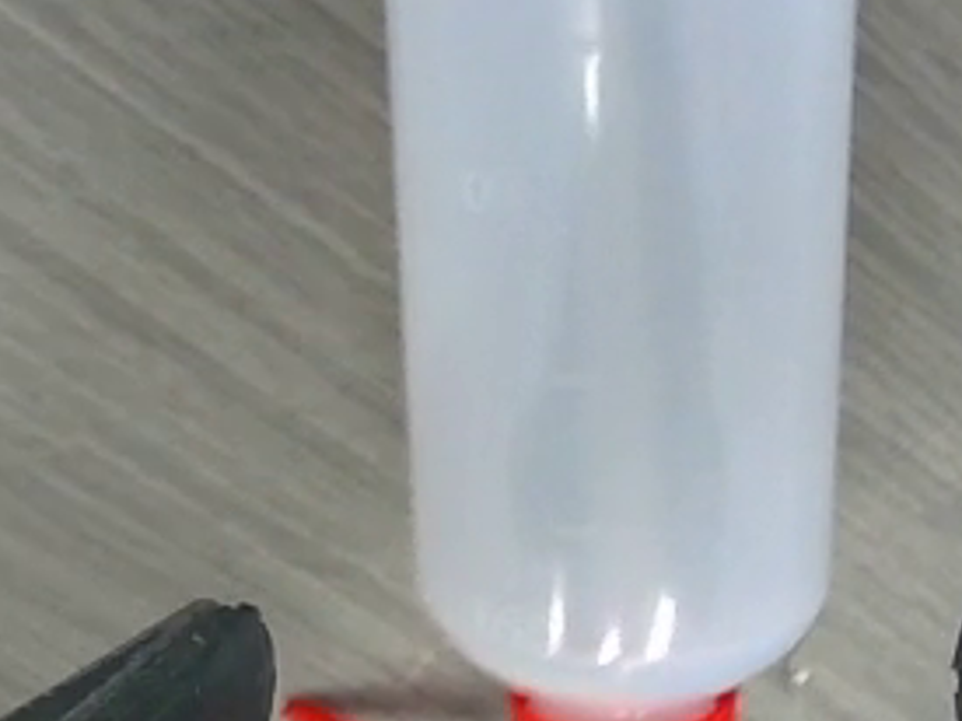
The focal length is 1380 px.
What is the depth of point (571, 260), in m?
0.160
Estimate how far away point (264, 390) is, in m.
0.214
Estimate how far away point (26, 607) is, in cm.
22.1
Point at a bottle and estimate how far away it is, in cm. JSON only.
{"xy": [617, 12], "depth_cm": 15.1}
